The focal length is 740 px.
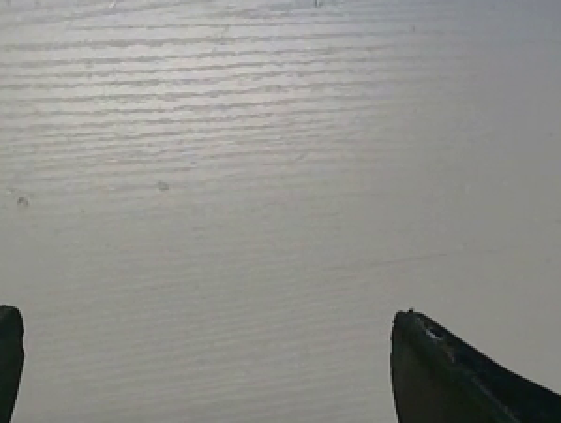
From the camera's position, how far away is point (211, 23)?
29.4 cm

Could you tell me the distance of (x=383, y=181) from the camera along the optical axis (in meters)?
0.30

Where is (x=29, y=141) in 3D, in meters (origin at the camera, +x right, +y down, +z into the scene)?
(-0.097, -0.027, 0.278)

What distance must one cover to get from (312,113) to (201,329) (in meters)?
0.10

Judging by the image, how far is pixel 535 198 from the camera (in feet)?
1.03

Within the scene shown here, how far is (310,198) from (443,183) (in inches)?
2.20

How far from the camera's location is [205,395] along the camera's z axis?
0.929 ft

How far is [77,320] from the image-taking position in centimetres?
27.7

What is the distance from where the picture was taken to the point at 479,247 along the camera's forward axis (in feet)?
1.01

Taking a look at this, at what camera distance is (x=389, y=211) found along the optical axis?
11.87 inches

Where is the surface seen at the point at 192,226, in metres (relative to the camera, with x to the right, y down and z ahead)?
(-0.035, 0.006, 0.287)

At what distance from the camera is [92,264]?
0.28m

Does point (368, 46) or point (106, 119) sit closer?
point (106, 119)

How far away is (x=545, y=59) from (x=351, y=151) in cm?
9.3

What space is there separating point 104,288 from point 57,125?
6.6 cm

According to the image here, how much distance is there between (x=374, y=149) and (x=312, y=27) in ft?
0.18

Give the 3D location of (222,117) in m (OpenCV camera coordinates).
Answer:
(-0.023, -0.037, 0.292)

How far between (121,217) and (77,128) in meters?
0.04

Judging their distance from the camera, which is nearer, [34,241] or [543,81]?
[34,241]

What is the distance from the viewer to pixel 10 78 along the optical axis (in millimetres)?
279

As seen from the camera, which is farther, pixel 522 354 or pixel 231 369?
pixel 522 354
